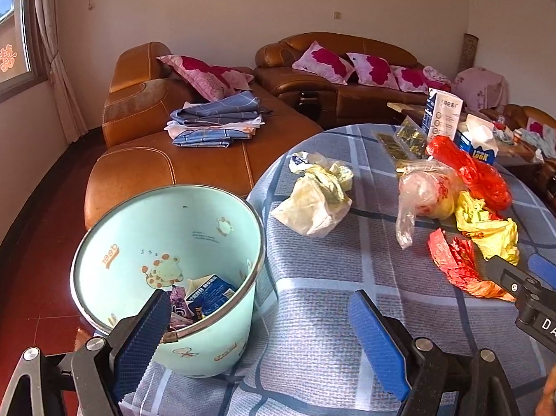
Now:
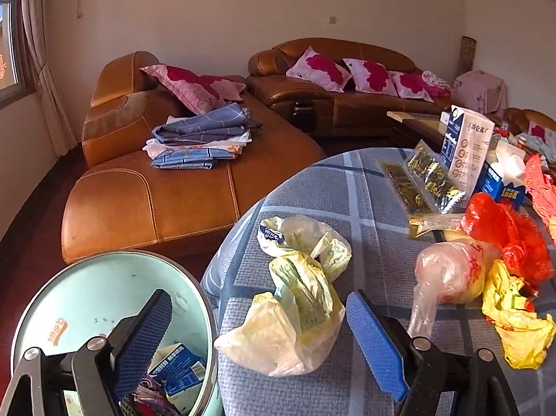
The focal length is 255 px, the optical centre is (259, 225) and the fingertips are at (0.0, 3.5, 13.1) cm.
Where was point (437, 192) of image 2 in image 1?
[418, 152]
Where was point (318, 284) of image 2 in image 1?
[334, 184]
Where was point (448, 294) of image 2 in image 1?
[423, 204]
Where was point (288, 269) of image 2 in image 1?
[313, 178]
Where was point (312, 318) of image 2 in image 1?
[332, 201]
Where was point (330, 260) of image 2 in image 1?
[340, 178]
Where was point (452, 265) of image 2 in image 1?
[424, 183]
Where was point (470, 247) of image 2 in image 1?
[438, 177]
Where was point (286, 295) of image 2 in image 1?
[314, 186]
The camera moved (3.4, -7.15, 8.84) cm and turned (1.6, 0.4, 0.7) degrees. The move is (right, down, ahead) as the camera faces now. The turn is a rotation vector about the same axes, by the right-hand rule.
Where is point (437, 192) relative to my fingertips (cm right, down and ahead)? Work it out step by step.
In image 1: (418, 152)
Lens distortion: too large to triangulate
Depth ≈ 25.8 cm
Right of the camera ≈ 22.1 cm
Down from the camera ≈ -4.1 cm
Offset = (right, down, depth) − fingertips = (22.1, -4.1, 25.8) − (0.0, 3.5, 13.1) = (22.1, -7.6, 12.7) cm
Between the fingers? no
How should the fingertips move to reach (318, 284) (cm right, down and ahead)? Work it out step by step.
In image 1: (334, 184)
Lens distortion: small
Corrected for the turn = (334, 184) rotated by (-1.6, -0.4, -0.7) degrees = (331, 190)
Shift in y = 190 − 284 = -94 px
Pixels from centre = 190 − 225 = -35 px
Depth = (focal length × move down − pixels from centre × move ahead) ÷ shift = (255 × (-7.15) − (-35) × 8.84) ÷ (-94) = (-1823.25 − (-309.4)) ÷ (-94) = -1513.85 ÷ (-94) = 16.1 cm
Right of the camera ≈ 3.9 cm
Down from the camera ≈ 3.9 cm
Offset = (right, down, depth) − fingertips = (3.9, 3.9, 16.1) − (0.0, 3.5, 13.1) = (3.9, 0.4, 3.0) cm
Between the fingers? no
